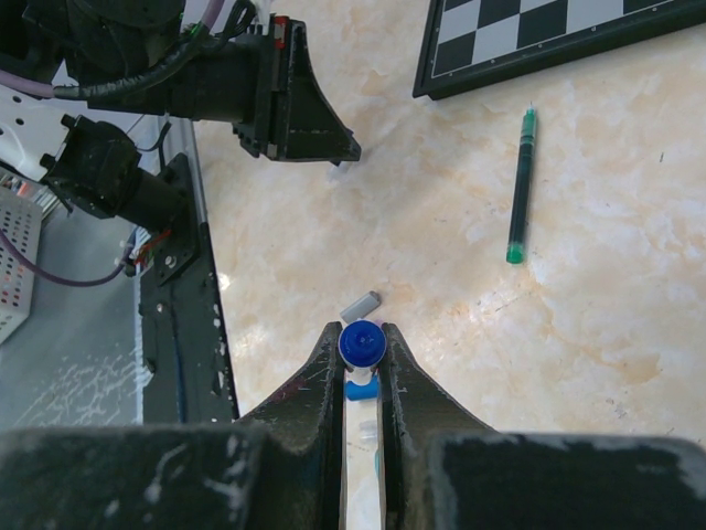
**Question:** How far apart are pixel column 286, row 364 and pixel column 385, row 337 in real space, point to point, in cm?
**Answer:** 27.9 centimeters

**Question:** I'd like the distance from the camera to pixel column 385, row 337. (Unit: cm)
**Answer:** 12.9 centimeters

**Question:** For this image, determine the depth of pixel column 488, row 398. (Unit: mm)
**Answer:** 279 millimeters

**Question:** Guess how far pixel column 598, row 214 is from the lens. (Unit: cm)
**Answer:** 28.0 centimeters

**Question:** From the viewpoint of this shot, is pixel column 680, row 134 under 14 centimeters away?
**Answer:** no

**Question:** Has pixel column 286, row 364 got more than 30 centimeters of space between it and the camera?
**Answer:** yes

